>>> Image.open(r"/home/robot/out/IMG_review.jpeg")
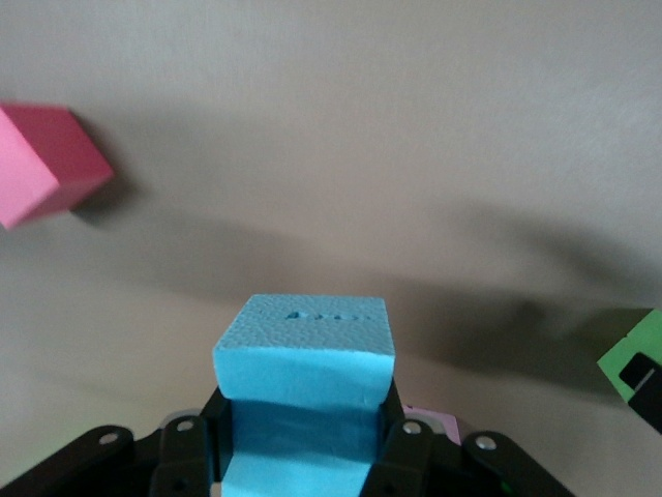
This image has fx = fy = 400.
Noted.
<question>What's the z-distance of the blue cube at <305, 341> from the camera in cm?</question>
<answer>Approx. 13.2 cm</answer>
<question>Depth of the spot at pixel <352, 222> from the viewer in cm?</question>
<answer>Approx. 30.7 cm</answer>
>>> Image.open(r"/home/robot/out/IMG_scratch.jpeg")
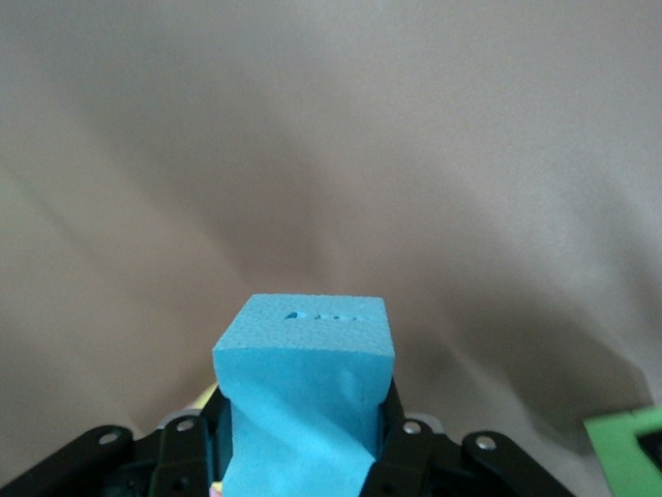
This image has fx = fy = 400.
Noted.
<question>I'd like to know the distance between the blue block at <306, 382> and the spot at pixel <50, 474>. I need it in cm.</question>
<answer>Approx. 6.8 cm</answer>
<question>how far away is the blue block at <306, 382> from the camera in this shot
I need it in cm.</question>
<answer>Approx. 12.9 cm</answer>
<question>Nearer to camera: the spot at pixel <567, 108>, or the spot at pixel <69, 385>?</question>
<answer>The spot at pixel <567, 108></answer>
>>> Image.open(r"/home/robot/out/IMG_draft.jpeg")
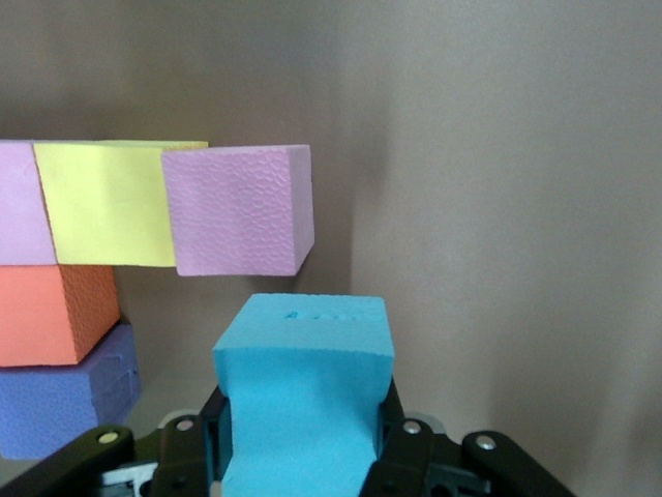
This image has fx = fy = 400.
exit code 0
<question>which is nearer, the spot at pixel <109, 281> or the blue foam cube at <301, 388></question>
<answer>The blue foam cube at <301, 388></answer>
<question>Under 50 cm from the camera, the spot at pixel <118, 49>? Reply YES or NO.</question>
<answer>YES</answer>
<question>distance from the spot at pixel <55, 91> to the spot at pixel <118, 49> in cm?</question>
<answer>Approx. 4.8 cm</answer>
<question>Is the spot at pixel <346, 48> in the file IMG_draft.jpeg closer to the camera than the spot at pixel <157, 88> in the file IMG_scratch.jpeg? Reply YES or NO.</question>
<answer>YES</answer>
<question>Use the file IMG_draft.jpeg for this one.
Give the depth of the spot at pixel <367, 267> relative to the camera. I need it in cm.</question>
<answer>Approx. 25.2 cm</answer>
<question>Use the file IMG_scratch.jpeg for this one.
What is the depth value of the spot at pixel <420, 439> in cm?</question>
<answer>Approx. 11.0 cm</answer>
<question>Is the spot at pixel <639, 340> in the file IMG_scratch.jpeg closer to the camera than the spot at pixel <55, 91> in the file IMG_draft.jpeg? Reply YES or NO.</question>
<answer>NO</answer>
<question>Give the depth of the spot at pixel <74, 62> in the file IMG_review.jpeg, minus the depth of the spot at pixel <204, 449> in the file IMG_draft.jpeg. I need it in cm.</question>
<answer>19.3 cm</answer>
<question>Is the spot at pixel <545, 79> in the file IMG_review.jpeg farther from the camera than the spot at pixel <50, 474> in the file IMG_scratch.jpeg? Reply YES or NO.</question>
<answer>YES</answer>
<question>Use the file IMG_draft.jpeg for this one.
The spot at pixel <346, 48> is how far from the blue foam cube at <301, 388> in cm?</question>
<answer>Approx. 17.9 cm</answer>
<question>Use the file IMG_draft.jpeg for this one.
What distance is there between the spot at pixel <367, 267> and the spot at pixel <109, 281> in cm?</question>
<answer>Approx. 16.8 cm</answer>
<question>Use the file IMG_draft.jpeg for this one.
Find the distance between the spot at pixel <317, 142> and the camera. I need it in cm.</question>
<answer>Approx. 23.3 cm</answer>
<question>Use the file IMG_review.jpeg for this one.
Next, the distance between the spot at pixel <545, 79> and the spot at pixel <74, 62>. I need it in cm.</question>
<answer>Approx. 33.6 cm</answer>
